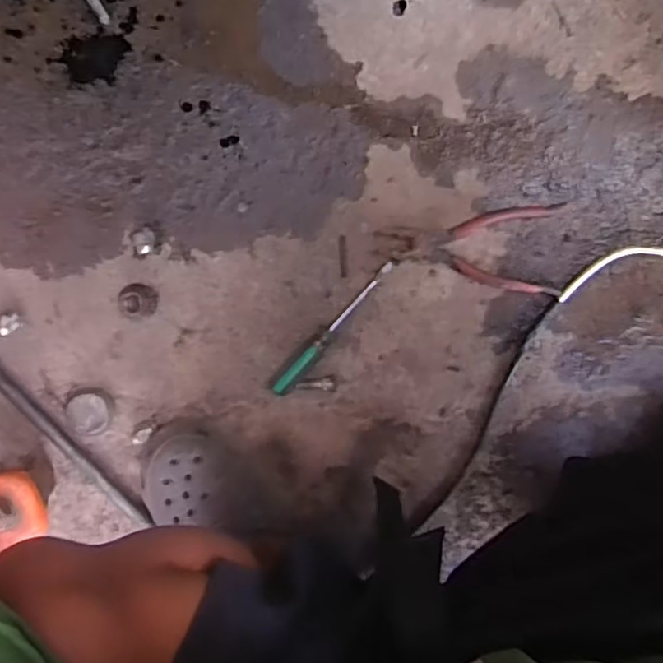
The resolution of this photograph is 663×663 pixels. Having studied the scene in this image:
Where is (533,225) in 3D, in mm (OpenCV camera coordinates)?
(216, -113, 684)

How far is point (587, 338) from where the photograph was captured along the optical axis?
68.7cm

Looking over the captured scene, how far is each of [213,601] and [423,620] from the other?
0.435ft

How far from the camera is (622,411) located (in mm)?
693

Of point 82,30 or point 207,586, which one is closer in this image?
point 207,586

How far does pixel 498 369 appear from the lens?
0.704m

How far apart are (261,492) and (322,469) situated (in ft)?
0.238

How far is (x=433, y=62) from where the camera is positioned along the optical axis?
67.2cm

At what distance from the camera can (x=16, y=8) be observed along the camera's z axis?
0.681m

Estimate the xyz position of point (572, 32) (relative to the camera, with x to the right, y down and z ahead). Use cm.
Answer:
(24.8, -30.7, 65.8)

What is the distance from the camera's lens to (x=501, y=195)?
0.683 m

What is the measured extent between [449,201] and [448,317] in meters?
0.124

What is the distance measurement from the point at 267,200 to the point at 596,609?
49.3 centimetres

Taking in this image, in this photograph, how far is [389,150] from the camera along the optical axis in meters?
0.684

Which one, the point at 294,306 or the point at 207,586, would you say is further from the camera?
the point at 294,306

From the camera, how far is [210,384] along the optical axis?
2.306ft

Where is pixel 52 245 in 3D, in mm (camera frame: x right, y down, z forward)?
(-306, -94, 702)

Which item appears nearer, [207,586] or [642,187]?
[207,586]

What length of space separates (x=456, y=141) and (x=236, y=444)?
15.85 inches

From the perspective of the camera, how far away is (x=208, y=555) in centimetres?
39.4

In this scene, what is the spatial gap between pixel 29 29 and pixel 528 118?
0.537 m
